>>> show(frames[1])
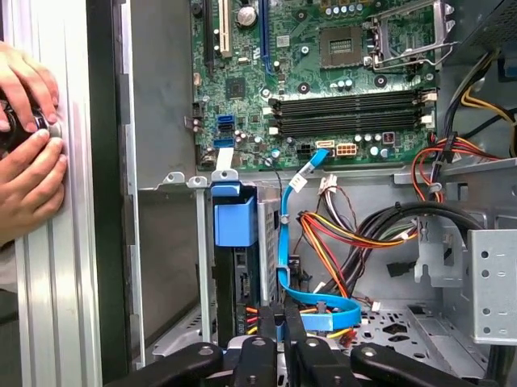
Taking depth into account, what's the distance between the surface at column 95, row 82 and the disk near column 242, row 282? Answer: Straight line: 15.6 centimeters.
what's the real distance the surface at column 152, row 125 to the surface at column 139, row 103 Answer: I'd say 2.4 centimeters.
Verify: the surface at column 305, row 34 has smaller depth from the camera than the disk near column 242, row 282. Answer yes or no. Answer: No.
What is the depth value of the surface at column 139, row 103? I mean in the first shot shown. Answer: It's about 25.5 centimeters away.
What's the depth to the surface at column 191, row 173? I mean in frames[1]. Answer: It's 34.7 centimeters away.
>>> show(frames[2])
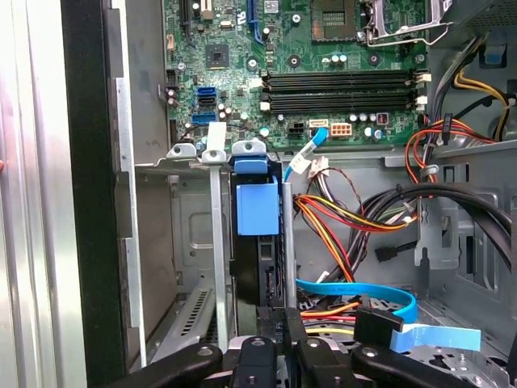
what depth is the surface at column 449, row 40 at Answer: 29.1 centimeters from the camera.
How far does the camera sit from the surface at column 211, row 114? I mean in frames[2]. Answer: It's roughly 29.6 centimeters from the lens.
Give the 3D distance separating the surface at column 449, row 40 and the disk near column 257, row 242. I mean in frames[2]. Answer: Close to 27.4 centimeters.
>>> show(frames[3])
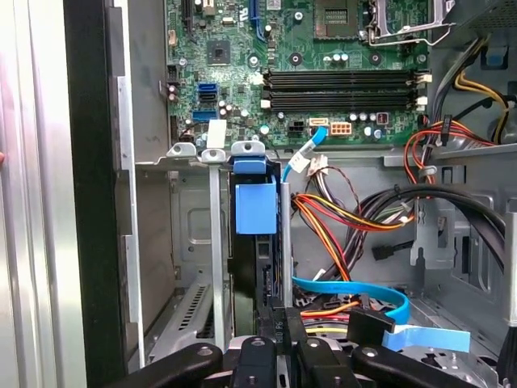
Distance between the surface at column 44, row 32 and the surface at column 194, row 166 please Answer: roughly 24.2 centimeters
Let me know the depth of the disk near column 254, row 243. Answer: 17.2 centimeters.
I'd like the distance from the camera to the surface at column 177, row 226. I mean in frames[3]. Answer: The surface at column 177, row 226 sits about 32.1 centimeters away.
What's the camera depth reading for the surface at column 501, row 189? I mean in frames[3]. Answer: Close to 21.3 centimeters.
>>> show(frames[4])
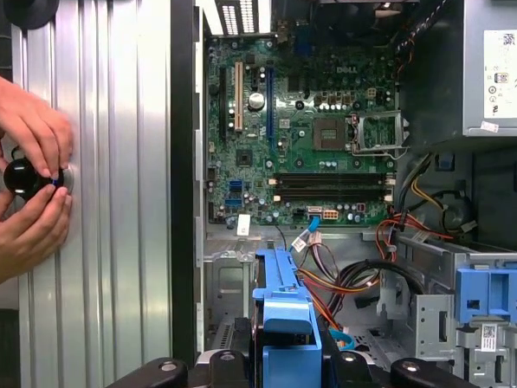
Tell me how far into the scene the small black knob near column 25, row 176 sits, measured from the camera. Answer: Estimated at 42.7 centimeters.
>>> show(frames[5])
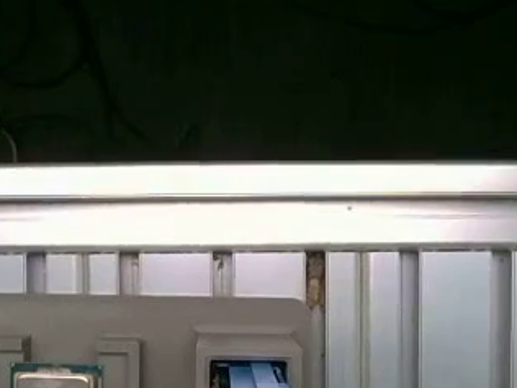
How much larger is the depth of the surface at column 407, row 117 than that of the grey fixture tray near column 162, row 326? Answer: Depth difference is 87.4 centimeters.
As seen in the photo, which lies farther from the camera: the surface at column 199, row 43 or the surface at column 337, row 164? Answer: That's the surface at column 199, row 43.
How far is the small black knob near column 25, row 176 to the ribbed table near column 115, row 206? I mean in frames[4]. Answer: I'd say 11.3 centimeters.
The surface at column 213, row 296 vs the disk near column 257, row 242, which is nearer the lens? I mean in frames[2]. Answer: The disk near column 257, row 242 is in front.
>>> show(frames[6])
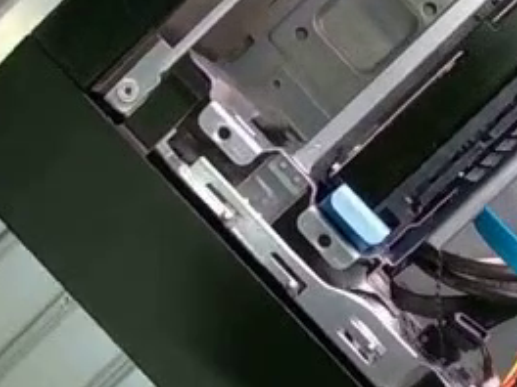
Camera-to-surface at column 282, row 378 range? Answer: About 17.9 centimeters.
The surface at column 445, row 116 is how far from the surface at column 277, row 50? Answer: Best guess: 16.4 centimeters.
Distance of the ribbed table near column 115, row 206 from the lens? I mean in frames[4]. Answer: Around 47.4 centimeters.
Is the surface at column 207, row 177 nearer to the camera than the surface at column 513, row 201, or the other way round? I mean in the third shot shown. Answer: It looks like the surface at column 513, row 201 is nearer.
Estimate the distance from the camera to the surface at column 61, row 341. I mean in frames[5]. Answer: 26.0 centimeters.
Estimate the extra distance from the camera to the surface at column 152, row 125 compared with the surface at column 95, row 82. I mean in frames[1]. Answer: 7.6 centimeters, approximately.
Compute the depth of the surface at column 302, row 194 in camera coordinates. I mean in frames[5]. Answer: It's about 28.0 centimeters away.
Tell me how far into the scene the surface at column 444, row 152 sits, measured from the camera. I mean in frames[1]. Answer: It's about 26.5 centimeters away.
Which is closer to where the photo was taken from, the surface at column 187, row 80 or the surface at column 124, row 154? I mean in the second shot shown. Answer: The surface at column 124, row 154, it seems.
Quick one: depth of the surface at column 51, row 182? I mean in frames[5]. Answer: 27.5 centimeters, roughly.
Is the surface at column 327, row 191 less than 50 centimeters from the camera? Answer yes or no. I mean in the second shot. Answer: Yes.
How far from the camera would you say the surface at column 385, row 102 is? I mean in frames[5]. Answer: It's roughly 113.9 centimeters from the lens.
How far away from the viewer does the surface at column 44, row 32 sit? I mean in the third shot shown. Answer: The depth is 31.2 centimeters.
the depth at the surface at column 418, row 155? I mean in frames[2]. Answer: Somewhere near 30.1 centimeters.
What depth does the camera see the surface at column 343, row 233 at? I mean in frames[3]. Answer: It's 31.6 centimeters away.
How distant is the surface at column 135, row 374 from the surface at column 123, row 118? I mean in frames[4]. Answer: Roughly 43.2 centimeters.
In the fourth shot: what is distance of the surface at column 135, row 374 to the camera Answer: The camera is 9.9 centimeters from the surface at column 135, row 374.
